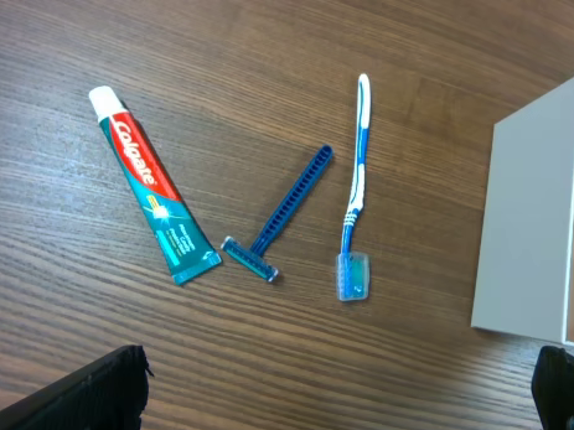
> Would a gripper entering from the right border of the photo reach the toothpaste tube sooner than one entering from the left border?
no
> Would packing the toothpaste tube away shrink the tally of items left of the gripper in the camera's view?
yes
